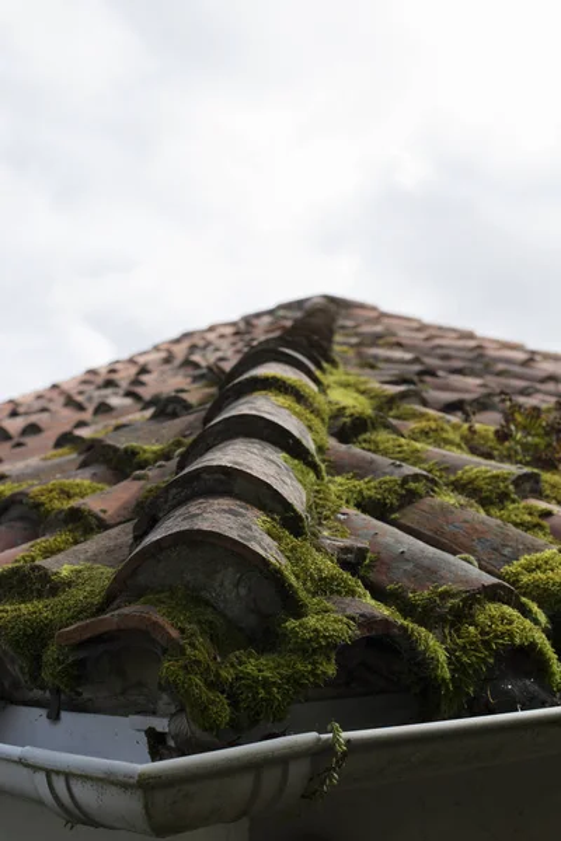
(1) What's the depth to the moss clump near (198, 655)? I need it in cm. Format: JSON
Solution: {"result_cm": 116.8}
